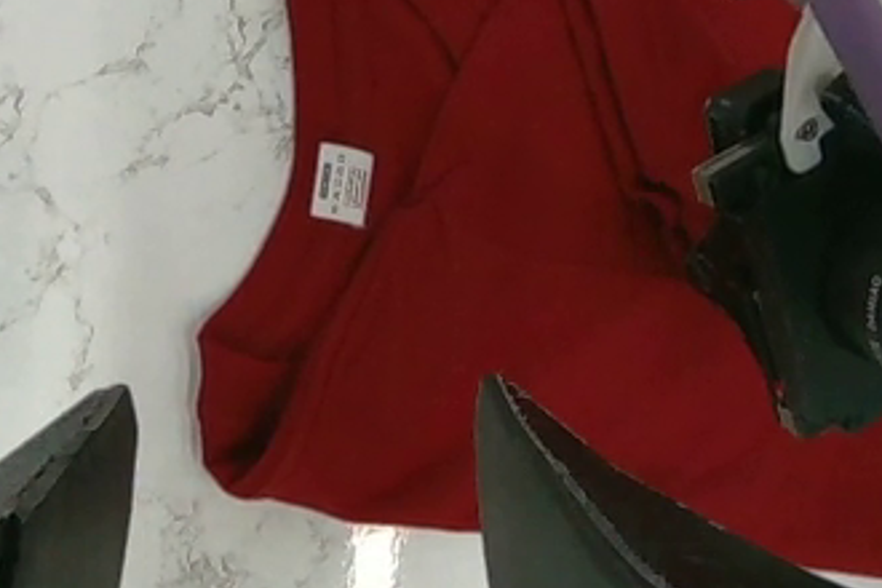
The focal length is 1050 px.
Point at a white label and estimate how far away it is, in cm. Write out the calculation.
Pixel: (346, 169)
Edge pixels: (336, 220), (348, 149)
Apparent span = sqrt((348 - 336)^2 + (220 - 149)^2) = 72 px
Real span ≈ 2.5 cm
Depth = focal length * real span / apparent span = 1050 * 2.5 / 72 = 36.5 cm
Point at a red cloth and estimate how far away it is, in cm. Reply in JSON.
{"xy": [506, 30], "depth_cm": 37.8}
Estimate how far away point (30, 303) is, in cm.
33.4
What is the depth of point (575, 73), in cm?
38.2
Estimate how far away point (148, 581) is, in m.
0.333
